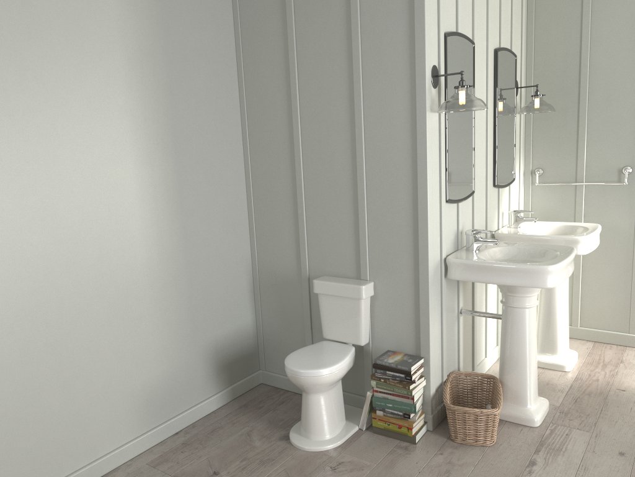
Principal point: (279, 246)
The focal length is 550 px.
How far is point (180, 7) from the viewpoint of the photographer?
2.89 m

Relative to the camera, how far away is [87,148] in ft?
8.25

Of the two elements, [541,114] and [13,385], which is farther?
[541,114]

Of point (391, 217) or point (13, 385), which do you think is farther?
point (391, 217)

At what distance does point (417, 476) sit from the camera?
99.0 inches

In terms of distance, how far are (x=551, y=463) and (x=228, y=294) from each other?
1.89 metres

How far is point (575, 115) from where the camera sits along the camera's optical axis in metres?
3.77

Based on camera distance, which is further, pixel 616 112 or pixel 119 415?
pixel 616 112

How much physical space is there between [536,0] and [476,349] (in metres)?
2.43

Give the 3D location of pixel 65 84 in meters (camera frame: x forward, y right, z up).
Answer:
(2.41, -0.94, 0.72)

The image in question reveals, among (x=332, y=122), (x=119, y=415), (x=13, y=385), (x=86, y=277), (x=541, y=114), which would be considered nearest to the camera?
(x=13, y=385)

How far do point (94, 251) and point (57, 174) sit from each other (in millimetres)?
394

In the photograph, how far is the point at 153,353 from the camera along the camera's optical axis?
2896 millimetres

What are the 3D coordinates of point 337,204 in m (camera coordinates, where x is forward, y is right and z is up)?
(3.01, 0.32, 0.24)

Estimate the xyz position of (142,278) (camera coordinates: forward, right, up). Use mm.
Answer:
(2810, -699, -161)

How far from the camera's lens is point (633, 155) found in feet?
11.8

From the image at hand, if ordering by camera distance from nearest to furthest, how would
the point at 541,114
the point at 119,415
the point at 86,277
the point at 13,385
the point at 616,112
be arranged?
the point at 13,385, the point at 86,277, the point at 119,415, the point at 616,112, the point at 541,114

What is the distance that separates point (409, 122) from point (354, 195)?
1.59 ft

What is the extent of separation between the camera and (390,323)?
9.63ft

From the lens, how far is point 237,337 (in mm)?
3415

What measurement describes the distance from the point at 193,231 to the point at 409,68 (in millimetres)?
1416

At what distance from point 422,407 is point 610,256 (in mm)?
1946

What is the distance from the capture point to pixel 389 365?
9.08 feet
